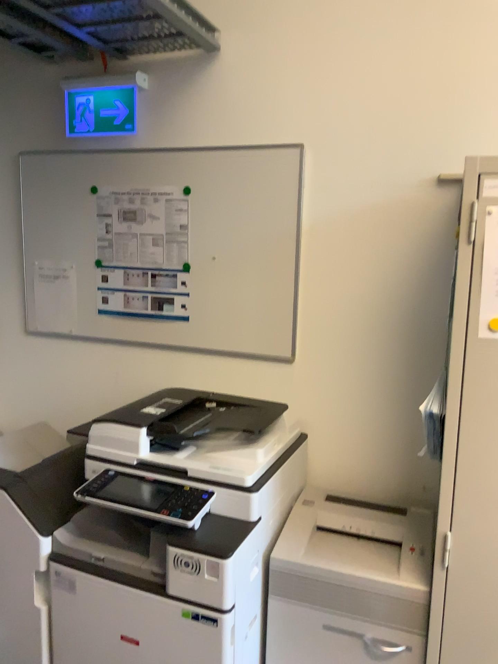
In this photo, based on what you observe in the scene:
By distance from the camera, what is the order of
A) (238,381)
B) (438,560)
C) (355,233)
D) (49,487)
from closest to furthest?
(438,560) → (49,487) → (355,233) → (238,381)

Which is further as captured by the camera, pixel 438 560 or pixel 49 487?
pixel 49 487

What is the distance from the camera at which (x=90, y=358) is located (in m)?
2.30

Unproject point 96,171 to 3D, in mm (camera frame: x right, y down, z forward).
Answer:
(-592, -597, 2146)

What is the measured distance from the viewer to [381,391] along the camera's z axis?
6.20 feet

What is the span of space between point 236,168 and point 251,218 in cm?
18

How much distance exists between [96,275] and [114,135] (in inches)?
21.4

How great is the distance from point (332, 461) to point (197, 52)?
1.53m

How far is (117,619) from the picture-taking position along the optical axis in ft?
5.04

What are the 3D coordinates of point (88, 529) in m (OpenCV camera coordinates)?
(-0.47, 0.61, 1.64)

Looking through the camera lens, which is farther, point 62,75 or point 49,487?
point 62,75

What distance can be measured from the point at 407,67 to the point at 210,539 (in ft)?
4.94

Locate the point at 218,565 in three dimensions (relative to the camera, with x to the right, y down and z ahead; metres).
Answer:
(-0.08, 0.61, 1.40)

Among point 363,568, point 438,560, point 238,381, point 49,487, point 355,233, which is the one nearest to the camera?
point 438,560

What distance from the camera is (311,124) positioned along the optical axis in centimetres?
184

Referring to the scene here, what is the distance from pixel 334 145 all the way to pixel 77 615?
1.65 m

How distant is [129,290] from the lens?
217 centimetres

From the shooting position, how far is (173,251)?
207 centimetres

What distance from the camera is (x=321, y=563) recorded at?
1.53 m

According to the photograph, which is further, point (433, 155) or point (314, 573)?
point (433, 155)

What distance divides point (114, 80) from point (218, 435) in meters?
1.40

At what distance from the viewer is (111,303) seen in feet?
7.24

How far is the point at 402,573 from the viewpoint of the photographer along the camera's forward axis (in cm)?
148
